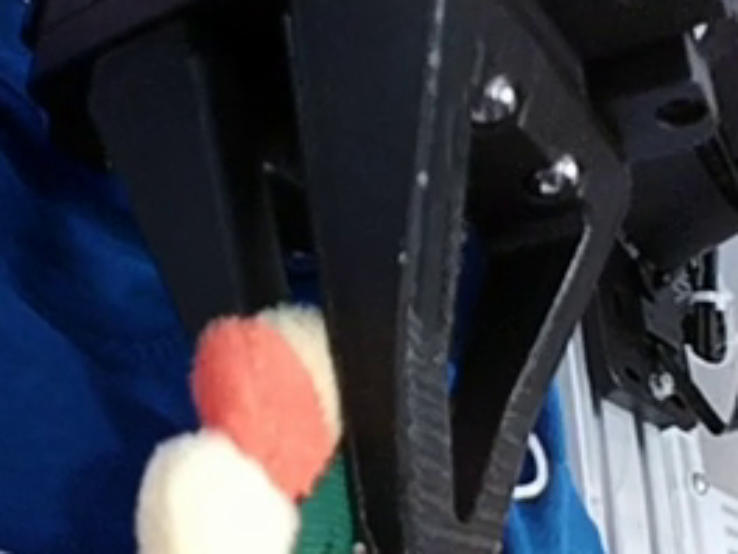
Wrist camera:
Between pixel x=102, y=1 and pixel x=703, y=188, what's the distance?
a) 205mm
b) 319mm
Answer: b) 319mm
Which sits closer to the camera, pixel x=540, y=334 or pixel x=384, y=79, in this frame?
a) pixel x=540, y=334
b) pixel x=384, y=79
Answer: b) pixel x=384, y=79
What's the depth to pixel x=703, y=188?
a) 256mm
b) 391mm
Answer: b) 391mm
